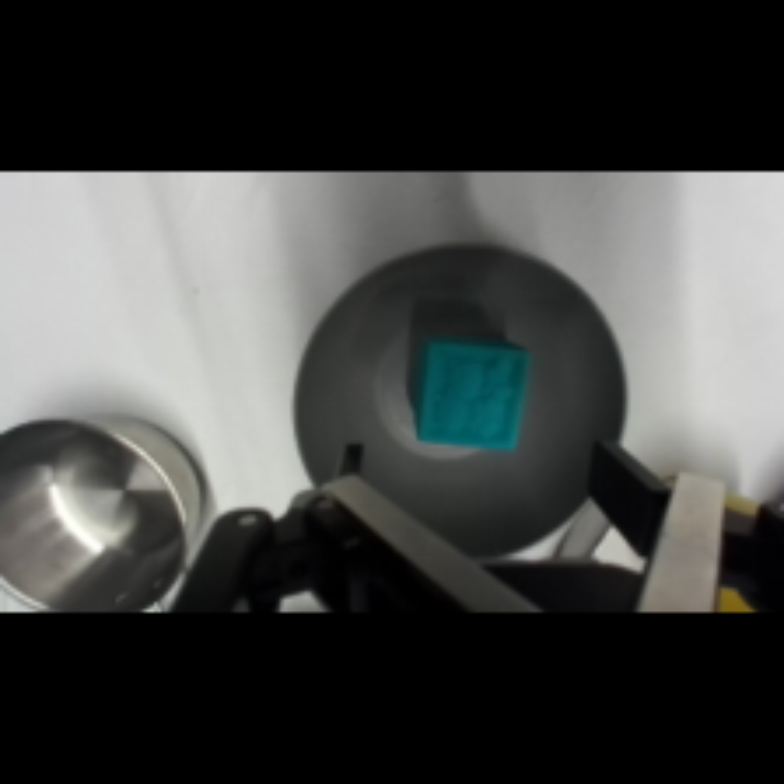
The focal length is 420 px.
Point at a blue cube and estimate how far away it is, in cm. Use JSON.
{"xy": [470, 393], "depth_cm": 21.5}
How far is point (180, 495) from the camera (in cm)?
25.0
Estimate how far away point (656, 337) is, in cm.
27.1
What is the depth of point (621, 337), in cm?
27.1
